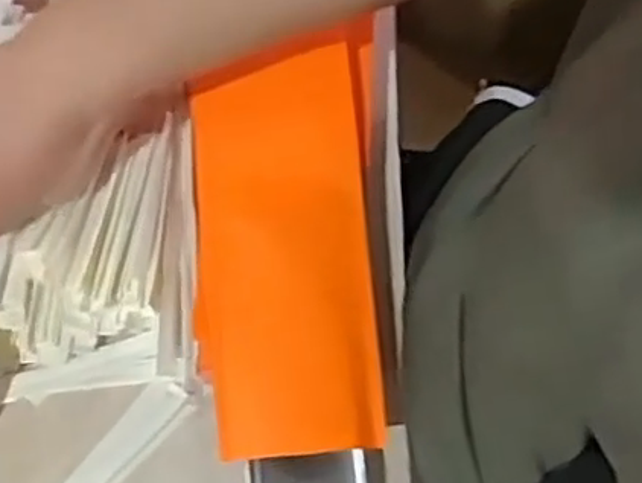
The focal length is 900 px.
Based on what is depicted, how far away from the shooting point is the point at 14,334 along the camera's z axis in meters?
0.436

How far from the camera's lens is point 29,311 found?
1.427 feet

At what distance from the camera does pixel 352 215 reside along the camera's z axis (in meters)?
0.449

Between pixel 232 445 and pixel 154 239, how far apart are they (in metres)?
0.116

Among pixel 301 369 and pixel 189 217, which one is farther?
pixel 189 217

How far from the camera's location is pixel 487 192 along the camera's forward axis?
0.423 m

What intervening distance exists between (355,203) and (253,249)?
59 mm

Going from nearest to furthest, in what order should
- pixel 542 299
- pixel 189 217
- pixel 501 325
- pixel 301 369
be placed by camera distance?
pixel 542 299, pixel 501 325, pixel 301 369, pixel 189 217

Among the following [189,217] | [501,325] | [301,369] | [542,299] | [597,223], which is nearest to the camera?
[597,223]

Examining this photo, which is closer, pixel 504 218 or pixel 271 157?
pixel 504 218

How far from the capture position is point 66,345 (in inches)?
17.53

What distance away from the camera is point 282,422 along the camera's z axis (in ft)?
1.333

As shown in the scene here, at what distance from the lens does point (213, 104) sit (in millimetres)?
431

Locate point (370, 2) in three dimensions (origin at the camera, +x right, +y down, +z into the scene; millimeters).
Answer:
(21, -104, 395)

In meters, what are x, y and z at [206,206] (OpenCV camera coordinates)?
(-0.054, -0.017, 0.424)

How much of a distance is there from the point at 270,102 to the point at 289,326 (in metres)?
0.108

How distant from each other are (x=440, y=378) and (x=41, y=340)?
7.72 inches

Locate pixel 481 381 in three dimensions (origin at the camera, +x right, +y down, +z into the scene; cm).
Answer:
(7.0, 6.2, 39.7)

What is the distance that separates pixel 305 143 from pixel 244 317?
91 millimetres

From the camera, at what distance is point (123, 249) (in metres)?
0.448

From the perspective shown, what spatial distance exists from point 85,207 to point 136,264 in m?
0.039

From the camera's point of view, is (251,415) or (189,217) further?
(189,217)

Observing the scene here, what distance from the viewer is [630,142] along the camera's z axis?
0.284m
